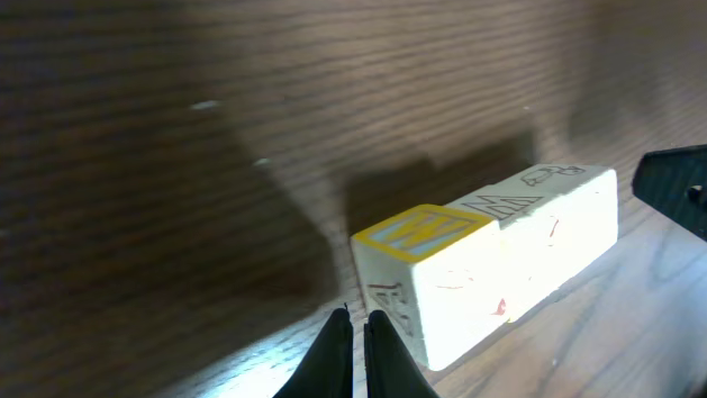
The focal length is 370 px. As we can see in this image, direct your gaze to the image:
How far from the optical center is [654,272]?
23.2cm

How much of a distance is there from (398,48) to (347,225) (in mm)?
54

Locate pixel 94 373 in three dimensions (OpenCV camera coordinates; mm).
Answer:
(-55, 37, 77)

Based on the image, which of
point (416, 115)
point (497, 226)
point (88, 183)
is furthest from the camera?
point (416, 115)

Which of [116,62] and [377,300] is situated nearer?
[116,62]

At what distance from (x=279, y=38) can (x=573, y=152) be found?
14.1 centimetres

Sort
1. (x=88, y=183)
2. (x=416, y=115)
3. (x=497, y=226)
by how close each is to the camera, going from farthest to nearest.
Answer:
(x=416, y=115) → (x=497, y=226) → (x=88, y=183)

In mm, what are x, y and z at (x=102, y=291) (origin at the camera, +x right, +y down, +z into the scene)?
(-53, 19, 77)

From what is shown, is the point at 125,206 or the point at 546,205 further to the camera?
the point at 546,205

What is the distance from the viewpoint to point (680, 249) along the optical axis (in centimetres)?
25.1

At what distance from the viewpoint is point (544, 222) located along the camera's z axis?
0.343 ft

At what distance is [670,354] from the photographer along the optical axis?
0.27m

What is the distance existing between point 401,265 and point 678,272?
0.28 meters

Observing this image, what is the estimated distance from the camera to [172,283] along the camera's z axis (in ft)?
0.27

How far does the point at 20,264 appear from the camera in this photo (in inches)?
2.72

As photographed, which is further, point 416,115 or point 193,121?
point 416,115

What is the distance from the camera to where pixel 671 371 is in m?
0.28

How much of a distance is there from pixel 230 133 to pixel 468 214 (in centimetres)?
6.5

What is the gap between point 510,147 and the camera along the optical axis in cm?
14.0

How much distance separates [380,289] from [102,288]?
0.06 meters

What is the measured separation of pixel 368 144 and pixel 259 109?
33mm

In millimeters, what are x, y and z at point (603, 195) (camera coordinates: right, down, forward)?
(83, -1, 119)

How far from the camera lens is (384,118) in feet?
0.35
